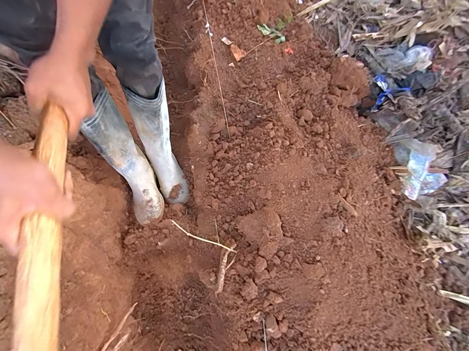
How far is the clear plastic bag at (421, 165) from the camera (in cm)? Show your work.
Endpoints: (412, 138), (427, 194)
Actual size ≈ 22.0 cm
Size in pixels = √((427 − 412)² + (194 − 138)²) = 58 px
Focal length ≈ 230 px
Depth = focal length × actual size ÷ size in pixels = 230 × 22.0 ÷ 58 = 87.2 cm
